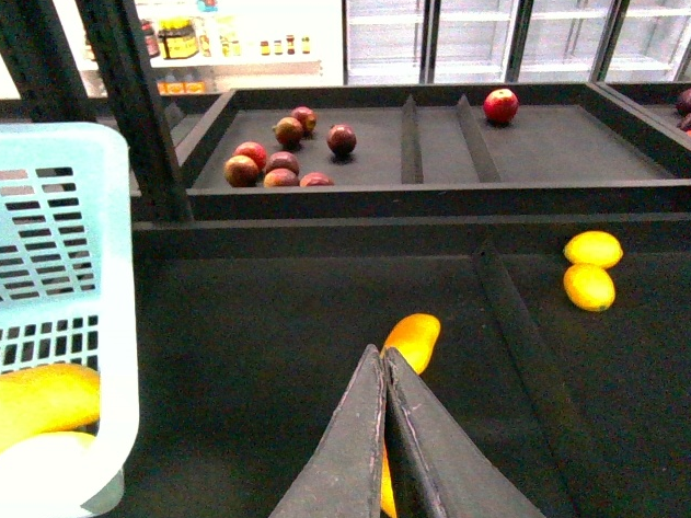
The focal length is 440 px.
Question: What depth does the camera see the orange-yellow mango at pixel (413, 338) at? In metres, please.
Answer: 0.587 metres

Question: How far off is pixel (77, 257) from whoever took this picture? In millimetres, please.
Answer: 419 millimetres

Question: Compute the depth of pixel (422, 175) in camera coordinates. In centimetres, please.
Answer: 101.3 centimetres

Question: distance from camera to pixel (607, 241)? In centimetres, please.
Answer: 72.6 centimetres

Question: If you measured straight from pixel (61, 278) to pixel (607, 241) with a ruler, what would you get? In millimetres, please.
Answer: 784 millimetres

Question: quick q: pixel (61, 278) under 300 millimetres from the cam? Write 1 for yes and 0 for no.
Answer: 0

